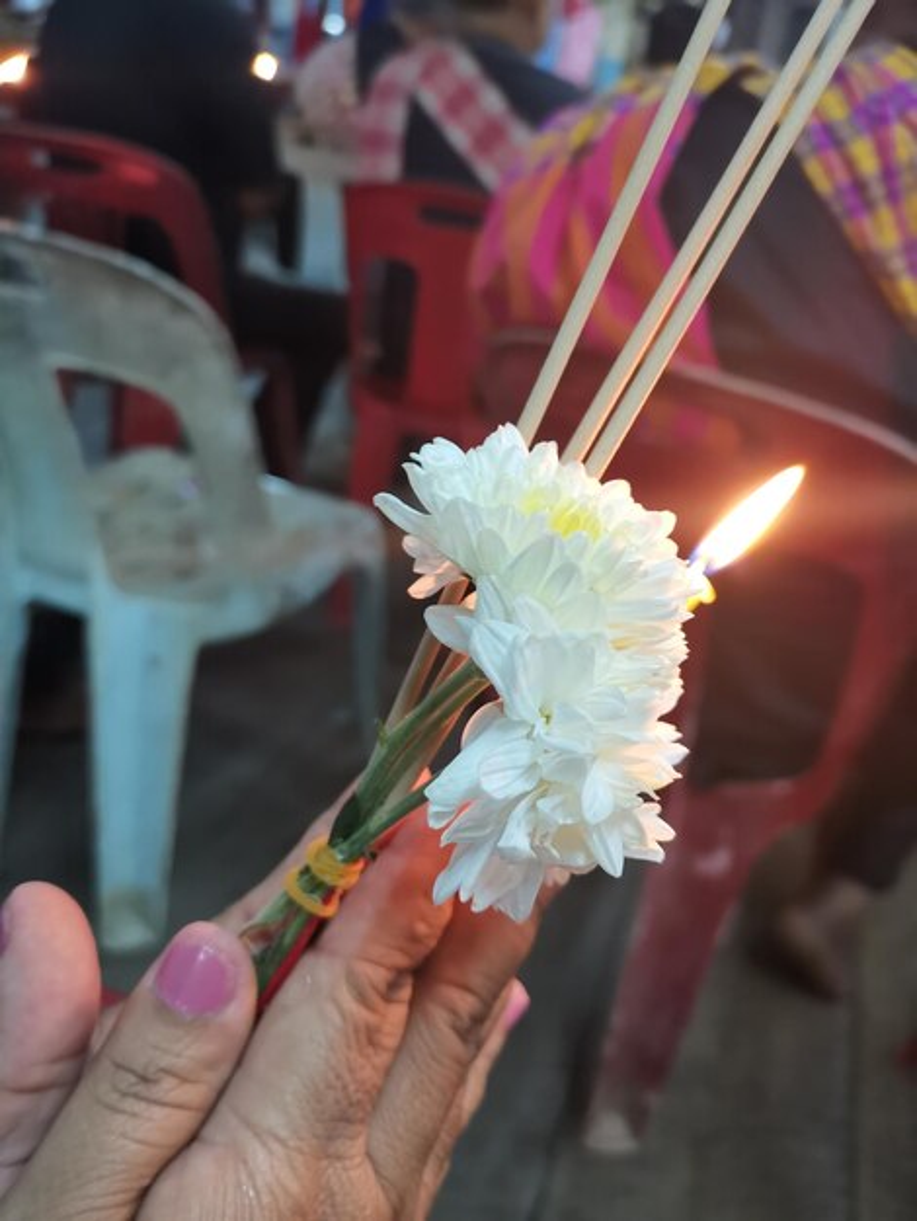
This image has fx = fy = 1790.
How far away does the red plastic chair near [432, 328] sit from the point where this was shot?
Answer:
8.1 feet
the chair leg near [137, 761], width
Answer:
0.3 feet
Compute the depth of the chair leg near [137, 761] in camera coordinates.
Answer:
6.2 feet
